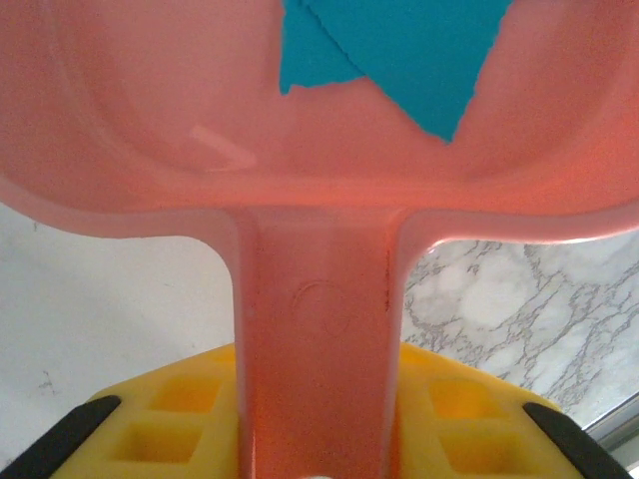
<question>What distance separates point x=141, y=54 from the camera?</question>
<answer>0.098 metres</answer>
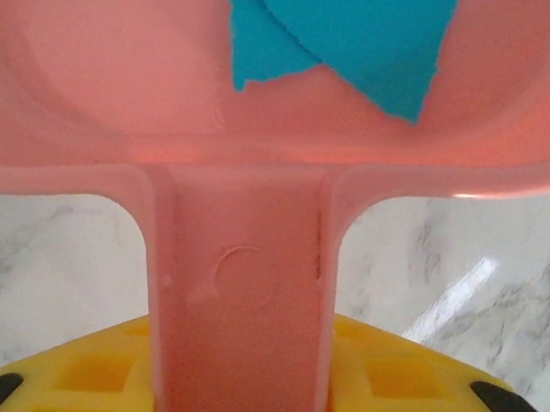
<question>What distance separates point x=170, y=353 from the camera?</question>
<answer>0.060 metres</answer>
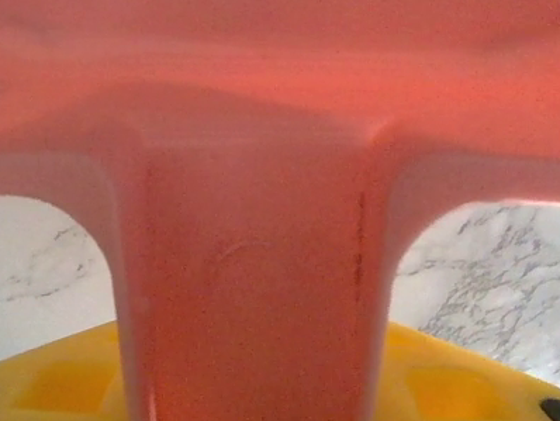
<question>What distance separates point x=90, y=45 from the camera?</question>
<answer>0.080 metres</answer>
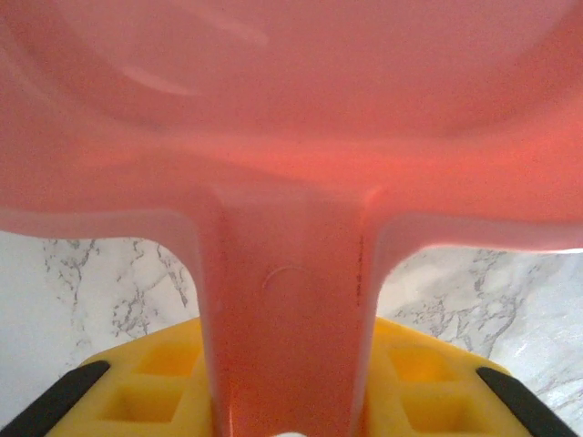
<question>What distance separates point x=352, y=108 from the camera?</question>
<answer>0.076 metres</answer>
